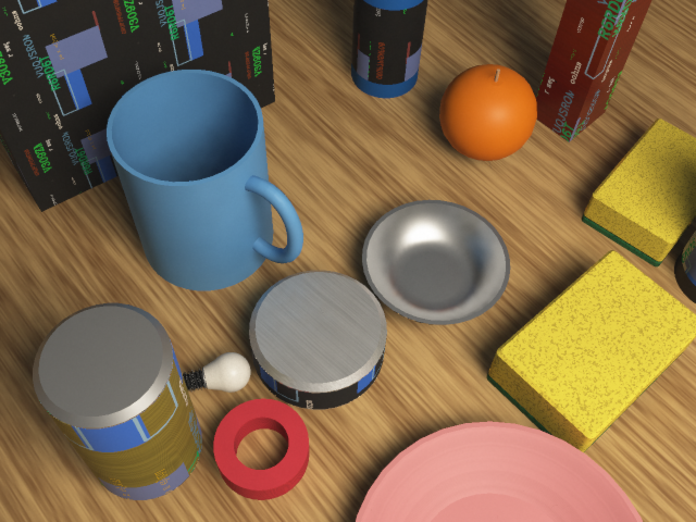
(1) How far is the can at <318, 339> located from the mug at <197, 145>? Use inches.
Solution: 6.5 inches.
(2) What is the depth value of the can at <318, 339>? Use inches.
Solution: 19.4 inches.
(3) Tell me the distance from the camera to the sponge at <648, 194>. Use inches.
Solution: 22.1 inches.
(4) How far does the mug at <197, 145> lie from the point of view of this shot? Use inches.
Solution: 21.9 inches.
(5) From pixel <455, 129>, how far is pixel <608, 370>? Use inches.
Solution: 8.0 inches.
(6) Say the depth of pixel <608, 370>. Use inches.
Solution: 19.0 inches.
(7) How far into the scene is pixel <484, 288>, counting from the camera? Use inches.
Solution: 21.4 inches.
